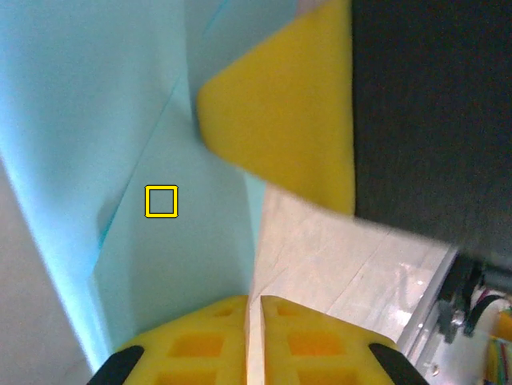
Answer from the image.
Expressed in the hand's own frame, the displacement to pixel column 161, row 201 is 21 millimetres to the left, 40 millimetres up and 5 millimetres back.
